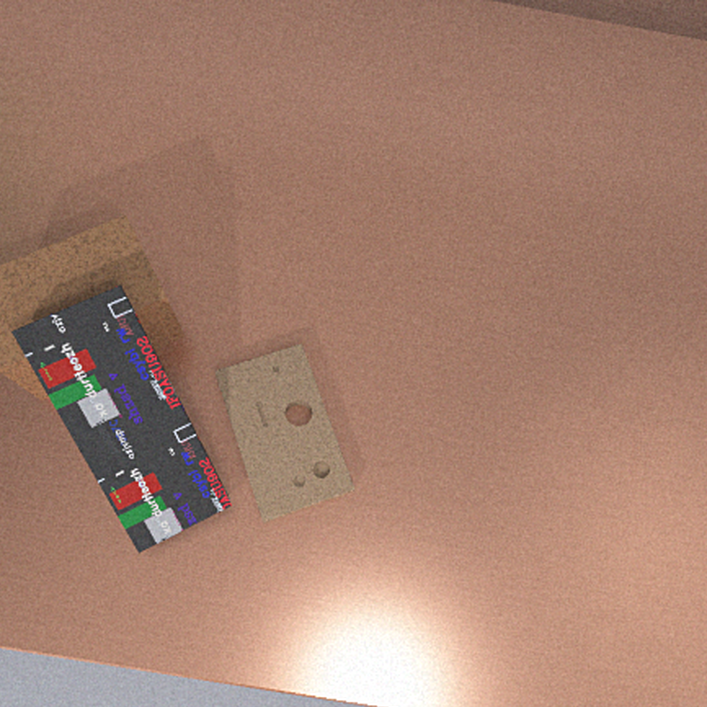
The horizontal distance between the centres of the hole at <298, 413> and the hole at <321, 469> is 0.05 m.
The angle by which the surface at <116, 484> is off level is 30°.
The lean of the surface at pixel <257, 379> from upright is 90°.
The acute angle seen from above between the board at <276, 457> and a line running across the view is 70°.
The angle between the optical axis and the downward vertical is 20°.
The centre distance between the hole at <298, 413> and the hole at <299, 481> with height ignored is 0.06 m.
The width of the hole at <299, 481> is 0.01 m.
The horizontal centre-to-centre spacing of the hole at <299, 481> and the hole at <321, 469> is 0.02 m.
